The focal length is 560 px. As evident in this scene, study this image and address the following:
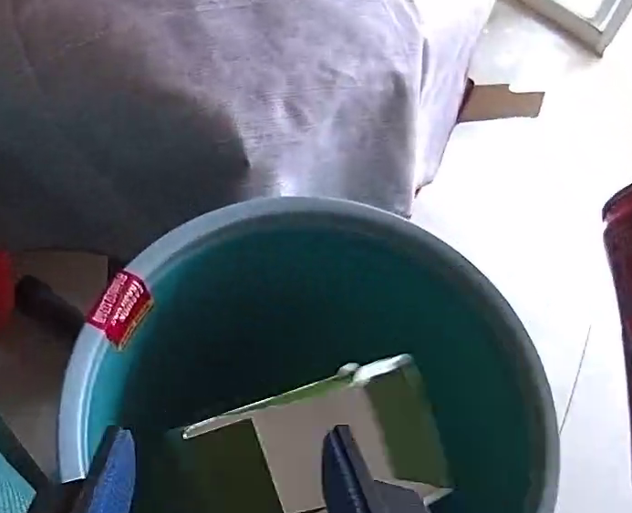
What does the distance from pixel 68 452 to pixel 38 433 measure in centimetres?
44.0

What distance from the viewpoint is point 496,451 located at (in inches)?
10.85

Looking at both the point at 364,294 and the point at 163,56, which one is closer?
the point at 163,56

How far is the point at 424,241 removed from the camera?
286 millimetres

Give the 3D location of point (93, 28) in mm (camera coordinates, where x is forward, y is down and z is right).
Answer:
(272, -128, -117)

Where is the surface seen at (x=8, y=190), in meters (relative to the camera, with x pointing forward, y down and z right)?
(0.368, -0.053, -0.225)

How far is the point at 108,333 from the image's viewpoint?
229 mm

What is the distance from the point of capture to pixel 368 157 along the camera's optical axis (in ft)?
1.113

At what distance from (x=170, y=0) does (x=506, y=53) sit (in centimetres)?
117.0

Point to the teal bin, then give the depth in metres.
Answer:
[524, 354], 0.266 metres

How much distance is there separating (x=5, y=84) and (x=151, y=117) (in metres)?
0.097

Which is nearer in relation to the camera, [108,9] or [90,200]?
[108,9]

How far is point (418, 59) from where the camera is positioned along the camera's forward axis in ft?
1.148

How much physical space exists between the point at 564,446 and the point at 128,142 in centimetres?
72.1

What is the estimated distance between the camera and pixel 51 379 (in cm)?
59.3

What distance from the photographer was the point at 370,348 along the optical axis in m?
0.341

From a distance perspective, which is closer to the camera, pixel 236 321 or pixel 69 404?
pixel 69 404

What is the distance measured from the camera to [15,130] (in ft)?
0.966
